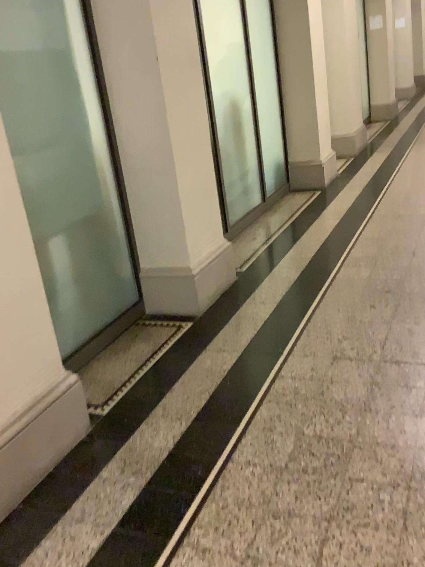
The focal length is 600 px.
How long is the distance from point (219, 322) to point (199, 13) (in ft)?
7.85

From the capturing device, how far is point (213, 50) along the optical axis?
15.1 feet

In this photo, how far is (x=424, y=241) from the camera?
406cm

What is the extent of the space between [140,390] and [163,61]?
5.51 ft

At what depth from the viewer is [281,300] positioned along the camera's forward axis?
3.50 metres

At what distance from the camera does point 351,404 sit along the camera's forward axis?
7.85 ft

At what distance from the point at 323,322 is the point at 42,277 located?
4.76 feet

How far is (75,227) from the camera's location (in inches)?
120

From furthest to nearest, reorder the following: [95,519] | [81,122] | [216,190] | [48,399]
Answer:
[216,190], [81,122], [48,399], [95,519]

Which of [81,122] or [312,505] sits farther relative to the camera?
[81,122]

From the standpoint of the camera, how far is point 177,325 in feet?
11.2

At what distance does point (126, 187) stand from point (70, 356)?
39.7 inches

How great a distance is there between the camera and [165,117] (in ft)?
10.3

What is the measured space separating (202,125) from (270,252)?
1.18 meters

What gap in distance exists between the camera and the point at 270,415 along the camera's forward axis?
238 cm

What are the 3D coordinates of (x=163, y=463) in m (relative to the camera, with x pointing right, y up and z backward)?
(-0.18, -0.65, -2.17)

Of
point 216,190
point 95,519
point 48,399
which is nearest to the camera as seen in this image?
point 95,519

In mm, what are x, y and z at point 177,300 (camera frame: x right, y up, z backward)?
(-206, -98, -3488)

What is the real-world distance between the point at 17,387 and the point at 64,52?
5.68 ft

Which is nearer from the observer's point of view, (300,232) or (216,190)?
(216,190)

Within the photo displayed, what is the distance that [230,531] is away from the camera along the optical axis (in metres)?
1.82

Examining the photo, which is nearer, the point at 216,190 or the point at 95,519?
the point at 95,519

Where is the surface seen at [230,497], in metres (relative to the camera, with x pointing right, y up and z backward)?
(0.06, -0.69, -1.96)
